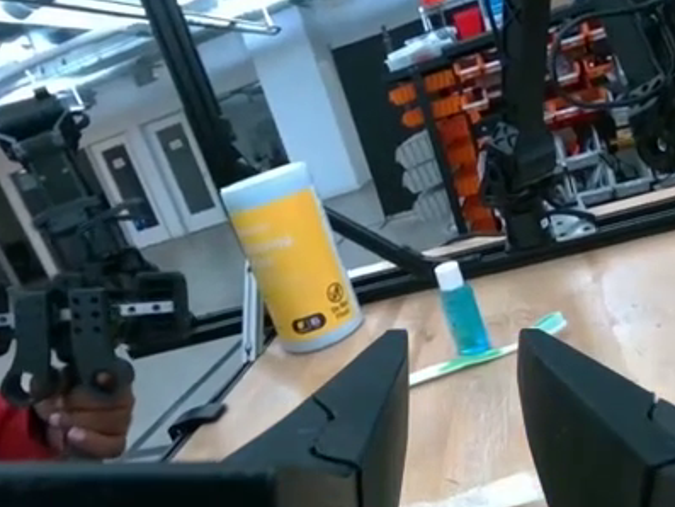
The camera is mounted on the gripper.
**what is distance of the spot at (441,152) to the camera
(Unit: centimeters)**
260.5 cm

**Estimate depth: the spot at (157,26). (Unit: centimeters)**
71.2 cm

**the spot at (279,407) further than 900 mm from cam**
No

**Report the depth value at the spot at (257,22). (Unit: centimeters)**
538.2 cm

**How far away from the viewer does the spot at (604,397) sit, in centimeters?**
7.0 cm

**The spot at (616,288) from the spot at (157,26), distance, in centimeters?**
62.6 cm

